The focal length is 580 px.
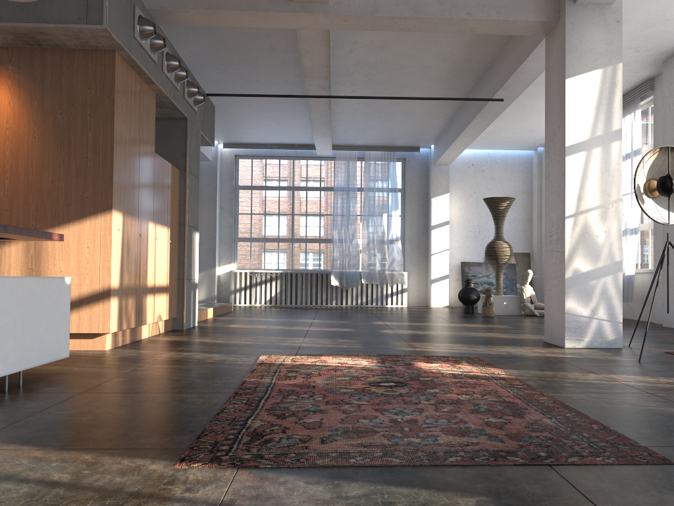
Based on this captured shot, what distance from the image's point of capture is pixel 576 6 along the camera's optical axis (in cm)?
589

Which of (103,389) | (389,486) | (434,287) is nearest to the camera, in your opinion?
(389,486)

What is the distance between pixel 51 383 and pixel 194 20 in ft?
13.6

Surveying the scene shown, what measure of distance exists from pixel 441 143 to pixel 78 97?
9.13m

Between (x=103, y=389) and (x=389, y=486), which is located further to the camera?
(x=103, y=389)

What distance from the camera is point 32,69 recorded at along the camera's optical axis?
5228mm

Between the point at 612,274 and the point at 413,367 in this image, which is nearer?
the point at 413,367

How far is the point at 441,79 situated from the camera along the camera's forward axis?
31.5ft

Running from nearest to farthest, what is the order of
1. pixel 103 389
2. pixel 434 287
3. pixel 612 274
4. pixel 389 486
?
1. pixel 389 486
2. pixel 103 389
3. pixel 612 274
4. pixel 434 287

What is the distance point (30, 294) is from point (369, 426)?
7.49 ft

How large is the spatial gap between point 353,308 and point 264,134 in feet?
14.7

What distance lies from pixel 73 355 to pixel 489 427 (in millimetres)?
3770

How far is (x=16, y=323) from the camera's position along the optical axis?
11.0 feet

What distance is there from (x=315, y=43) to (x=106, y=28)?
9.15 ft

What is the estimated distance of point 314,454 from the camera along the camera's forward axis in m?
2.16

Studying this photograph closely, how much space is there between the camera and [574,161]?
5852 mm

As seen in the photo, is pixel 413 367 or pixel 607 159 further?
pixel 607 159

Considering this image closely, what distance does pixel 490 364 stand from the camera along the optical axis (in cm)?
455

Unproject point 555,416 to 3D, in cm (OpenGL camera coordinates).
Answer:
(94, -73, -281)

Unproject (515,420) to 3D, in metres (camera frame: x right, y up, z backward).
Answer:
(0.72, -0.72, -2.73)

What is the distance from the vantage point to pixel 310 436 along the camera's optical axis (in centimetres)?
242

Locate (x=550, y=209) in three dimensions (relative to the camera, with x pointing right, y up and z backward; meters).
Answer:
(2.02, 0.60, -6.24)

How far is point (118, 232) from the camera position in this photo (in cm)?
539
